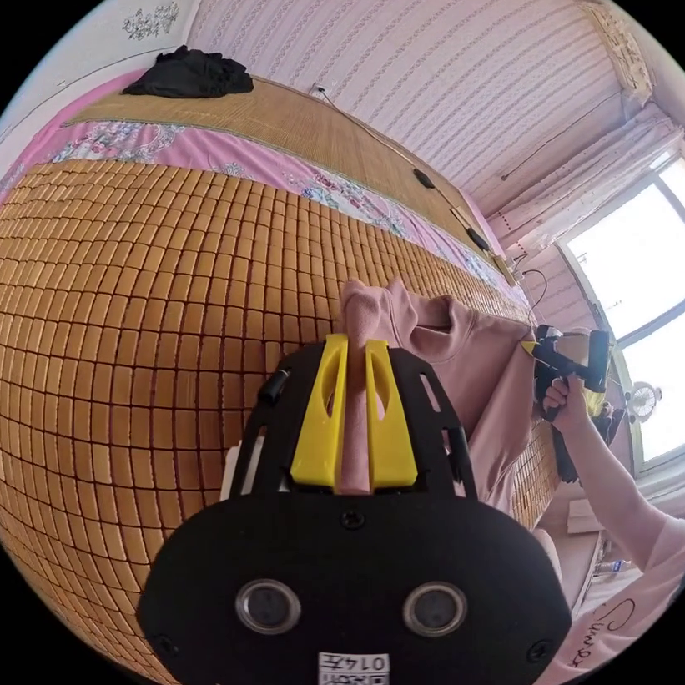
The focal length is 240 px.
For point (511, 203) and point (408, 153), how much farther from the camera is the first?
433 mm
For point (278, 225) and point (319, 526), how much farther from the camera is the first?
353 mm
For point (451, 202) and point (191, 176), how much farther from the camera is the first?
868 mm
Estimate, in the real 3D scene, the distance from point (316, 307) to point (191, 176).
370 mm
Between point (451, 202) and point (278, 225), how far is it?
1305 mm
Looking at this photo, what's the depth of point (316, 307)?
371 mm
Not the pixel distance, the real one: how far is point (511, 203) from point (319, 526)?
2686 mm
